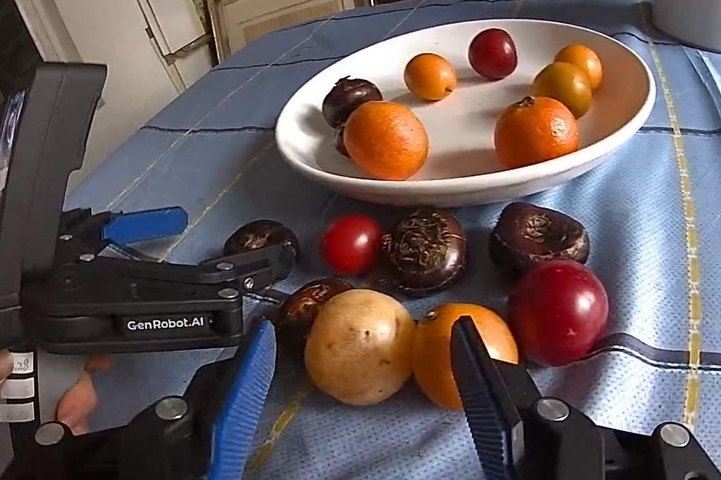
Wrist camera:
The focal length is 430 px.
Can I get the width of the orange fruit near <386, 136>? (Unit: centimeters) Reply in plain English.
The physical width of the orange fruit near <386, 136> comes out to 4.7cm.
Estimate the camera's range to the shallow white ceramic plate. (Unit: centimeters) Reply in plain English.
The distance between the lens and the shallow white ceramic plate is 26.2cm.
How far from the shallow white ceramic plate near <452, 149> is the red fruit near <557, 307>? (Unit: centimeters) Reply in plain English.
The estimated distance from the shallow white ceramic plate near <452, 149> to the red fruit near <557, 307> is 14.8cm.
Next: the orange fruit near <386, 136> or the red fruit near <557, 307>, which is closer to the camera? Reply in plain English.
Comparing how far the orange fruit near <386, 136> and the red fruit near <557, 307> are from the camera, the nearer is the red fruit.
